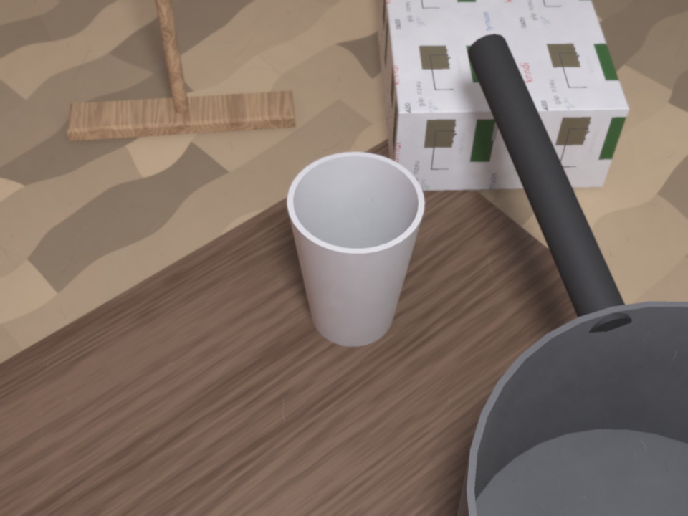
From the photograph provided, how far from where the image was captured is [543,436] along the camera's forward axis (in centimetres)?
47.8

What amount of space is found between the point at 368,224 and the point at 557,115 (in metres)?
0.14

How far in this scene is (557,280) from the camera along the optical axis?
0.56m

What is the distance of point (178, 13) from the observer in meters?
0.73

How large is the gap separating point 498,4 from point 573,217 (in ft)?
0.81

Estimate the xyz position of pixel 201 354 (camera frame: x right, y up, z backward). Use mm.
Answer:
(-83, -56, -522)

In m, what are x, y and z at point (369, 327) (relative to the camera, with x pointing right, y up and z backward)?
(0.014, -0.039, -0.510)

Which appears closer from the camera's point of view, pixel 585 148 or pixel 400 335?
pixel 400 335

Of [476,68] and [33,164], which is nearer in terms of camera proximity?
[476,68]

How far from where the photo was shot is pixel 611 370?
44.3 centimetres

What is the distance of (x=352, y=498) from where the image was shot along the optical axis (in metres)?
0.47

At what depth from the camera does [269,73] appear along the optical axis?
2.237ft

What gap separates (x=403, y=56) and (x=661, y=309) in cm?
25.7

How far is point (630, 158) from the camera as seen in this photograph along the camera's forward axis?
62.8cm

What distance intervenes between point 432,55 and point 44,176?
275 millimetres

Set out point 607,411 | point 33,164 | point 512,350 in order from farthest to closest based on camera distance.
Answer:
point 33,164 > point 512,350 > point 607,411

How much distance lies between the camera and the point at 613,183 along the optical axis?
24.14 inches
